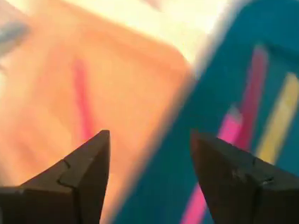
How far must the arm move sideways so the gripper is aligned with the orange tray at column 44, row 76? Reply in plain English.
For the orange tray at column 44, row 76: 12.9 cm to the left.
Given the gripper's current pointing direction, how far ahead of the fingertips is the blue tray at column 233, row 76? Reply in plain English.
Roughly 10.1 cm.
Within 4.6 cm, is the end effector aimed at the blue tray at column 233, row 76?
no
